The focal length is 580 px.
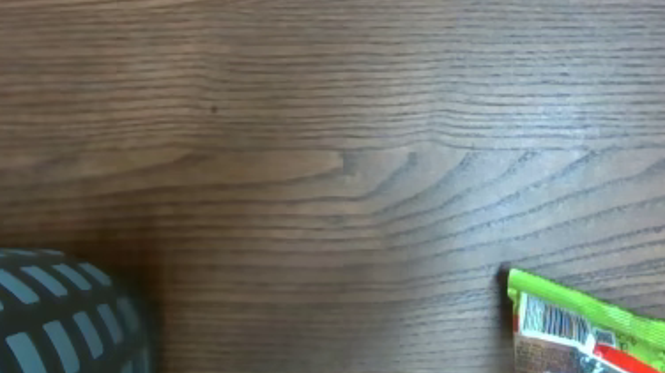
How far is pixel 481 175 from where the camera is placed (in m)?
0.307

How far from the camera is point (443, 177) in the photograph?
309 millimetres

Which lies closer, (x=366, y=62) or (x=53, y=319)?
(x=53, y=319)

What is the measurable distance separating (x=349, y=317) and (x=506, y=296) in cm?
8.7

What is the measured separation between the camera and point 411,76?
311 mm

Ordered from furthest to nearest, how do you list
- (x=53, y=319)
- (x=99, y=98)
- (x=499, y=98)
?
(x=99, y=98)
(x=499, y=98)
(x=53, y=319)

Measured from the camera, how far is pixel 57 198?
331 mm

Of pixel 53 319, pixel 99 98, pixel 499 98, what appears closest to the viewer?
pixel 53 319

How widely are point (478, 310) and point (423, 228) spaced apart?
0.054 m

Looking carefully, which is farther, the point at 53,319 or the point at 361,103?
the point at 361,103

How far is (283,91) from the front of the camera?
31.8cm

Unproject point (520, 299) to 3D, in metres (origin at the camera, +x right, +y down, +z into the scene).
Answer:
(0.094, 0.056, 0.280)

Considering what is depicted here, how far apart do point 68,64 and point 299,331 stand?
19.8cm

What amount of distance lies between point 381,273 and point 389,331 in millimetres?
33

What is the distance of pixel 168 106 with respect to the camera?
0.324m

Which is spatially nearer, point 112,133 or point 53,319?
point 53,319

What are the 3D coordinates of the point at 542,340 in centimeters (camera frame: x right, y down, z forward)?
(10.1, 7.4, 26.8)

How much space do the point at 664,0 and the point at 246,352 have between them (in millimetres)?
291

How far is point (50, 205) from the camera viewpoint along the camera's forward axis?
33.2cm

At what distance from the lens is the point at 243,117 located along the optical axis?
12.61 inches

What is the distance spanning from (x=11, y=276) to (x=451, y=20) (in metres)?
0.239

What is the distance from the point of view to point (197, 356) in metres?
0.323

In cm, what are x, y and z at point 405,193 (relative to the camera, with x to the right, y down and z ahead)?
(4.0, 0.4, 31.2)
